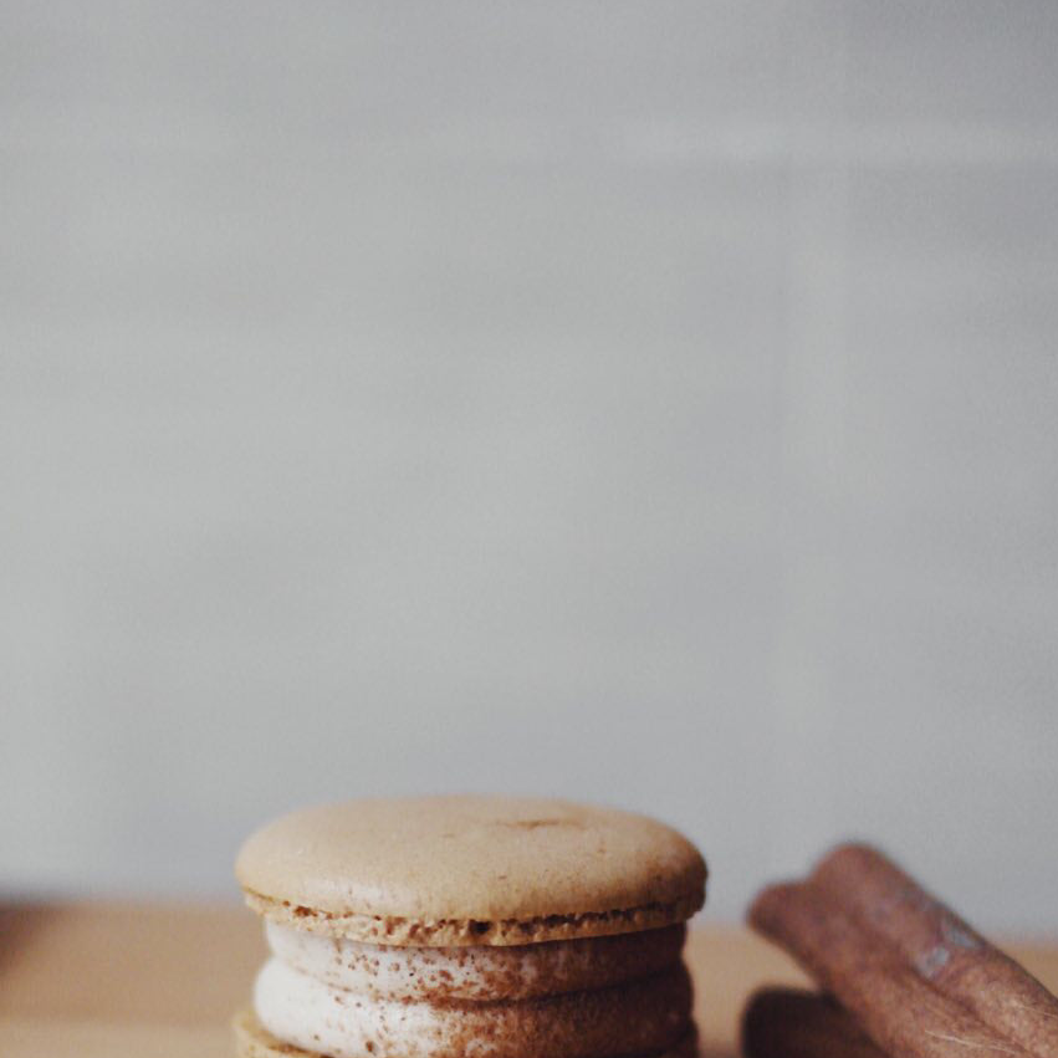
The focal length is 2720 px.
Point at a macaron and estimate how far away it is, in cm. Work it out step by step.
Pixel: (470, 967)
Edges: (264, 964), (685, 967)
Size in pixels = sqrt((685 - 264)**2 + (967 - 964)**2) = 421 px
Real size ~ 4.4 cm
Distance = focal length * real size / size in pixels = 2720 * 4.4 / 421 = 28.4 cm
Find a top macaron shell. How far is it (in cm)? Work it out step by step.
Pixel: (468, 872)
Edges: (238, 868), (703, 872)
Size in pixels = sqrt((703 - 238)**2 + (872 - 868)**2) = 465 px
Real size ~ 4.8 cm
Distance = focal length * real size / size in pixels = 2720 * 4.8 / 465 = 28.1 cm
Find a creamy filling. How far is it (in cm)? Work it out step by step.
Pixel: (474, 1001)
Edges: (255, 997), (689, 1001)
Size in pixels = sqrt((689 - 255)**2 + (1001 - 997)**2) = 434 px
Real size ~ 4.5 cm
Distance = focal length * real size / size in pixels = 2720 * 4.5 / 434 = 28.2 cm
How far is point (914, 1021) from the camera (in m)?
0.291
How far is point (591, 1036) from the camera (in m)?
0.285
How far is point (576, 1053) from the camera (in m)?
0.285
